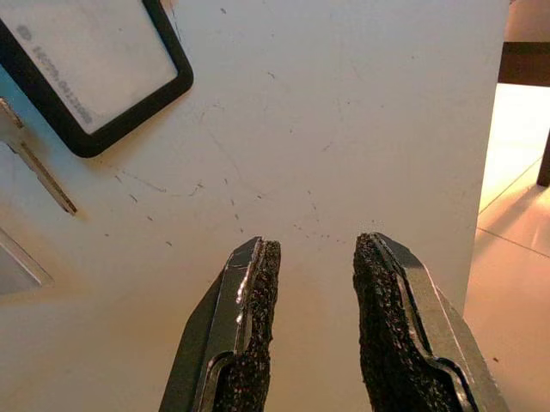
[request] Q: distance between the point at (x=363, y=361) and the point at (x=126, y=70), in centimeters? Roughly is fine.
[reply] ~14 centimeters
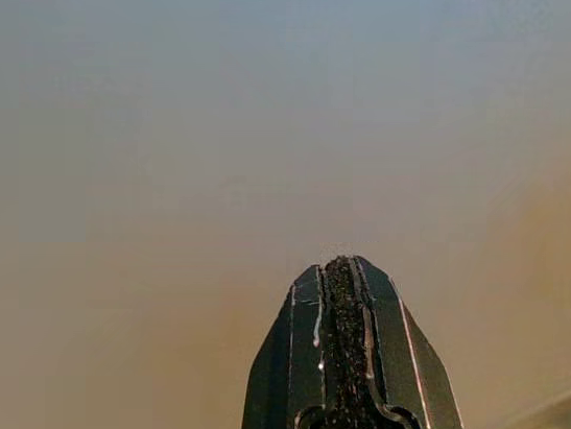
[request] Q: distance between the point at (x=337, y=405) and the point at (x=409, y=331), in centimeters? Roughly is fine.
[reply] ~2 centimeters
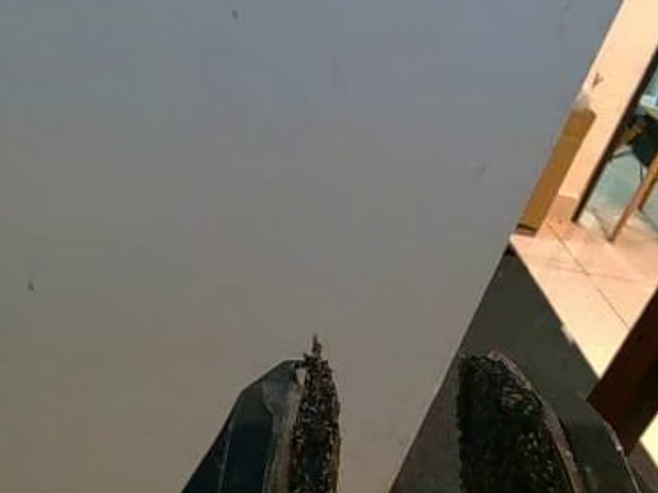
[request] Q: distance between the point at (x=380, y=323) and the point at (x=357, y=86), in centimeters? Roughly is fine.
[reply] ~11 centimeters
